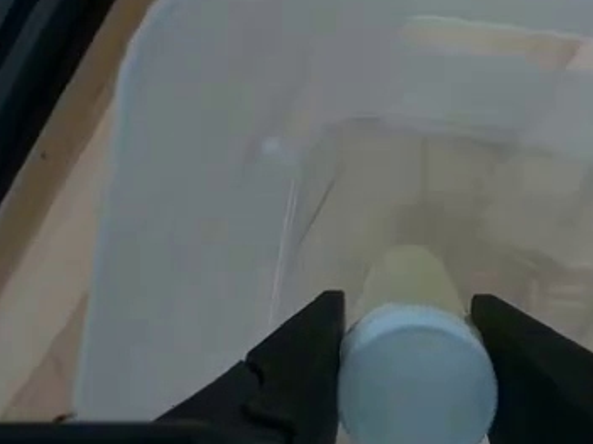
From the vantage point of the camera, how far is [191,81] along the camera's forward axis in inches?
6.85

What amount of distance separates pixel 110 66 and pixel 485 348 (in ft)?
0.480

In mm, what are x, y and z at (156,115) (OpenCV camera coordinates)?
(-43, -33, 177)

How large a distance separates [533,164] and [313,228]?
2.62 inches

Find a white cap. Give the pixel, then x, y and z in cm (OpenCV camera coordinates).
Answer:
(404,385), at (1.7, 2.5, 8.3)

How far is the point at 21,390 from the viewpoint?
0.188 m

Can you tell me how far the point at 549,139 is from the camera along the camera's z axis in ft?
0.484

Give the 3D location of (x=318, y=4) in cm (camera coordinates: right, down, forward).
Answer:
(0.7, -6.5, 16.4)

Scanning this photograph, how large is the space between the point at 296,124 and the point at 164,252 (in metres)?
0.057

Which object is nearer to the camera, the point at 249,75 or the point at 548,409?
the point at 548,409

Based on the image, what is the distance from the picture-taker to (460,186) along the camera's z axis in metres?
0.154

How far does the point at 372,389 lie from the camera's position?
3.31 inches

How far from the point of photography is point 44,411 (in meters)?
0.187

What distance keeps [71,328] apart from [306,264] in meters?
0.080

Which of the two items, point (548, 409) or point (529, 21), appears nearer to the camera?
point (548, 409)

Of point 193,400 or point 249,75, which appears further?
point 249,75

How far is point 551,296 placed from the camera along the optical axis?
5.82 inches

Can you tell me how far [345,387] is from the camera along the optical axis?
3.34 inches
